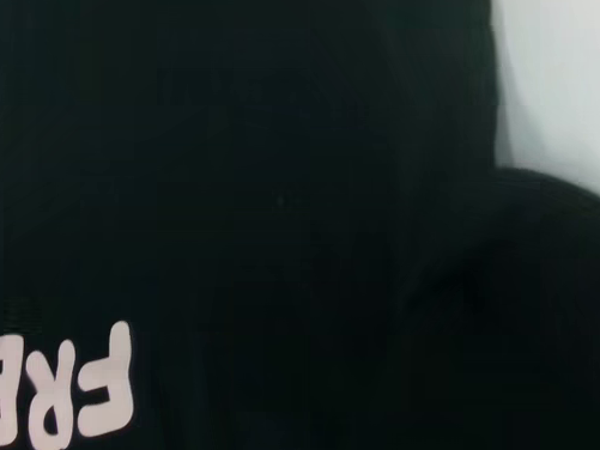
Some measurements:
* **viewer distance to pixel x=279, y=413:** 269 millimetres
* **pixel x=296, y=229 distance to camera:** 287 millimetres
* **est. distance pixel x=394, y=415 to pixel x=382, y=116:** 111 millimetres
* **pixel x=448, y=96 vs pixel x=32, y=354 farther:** pixel x=32, y=354
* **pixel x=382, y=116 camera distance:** 276 millimetres
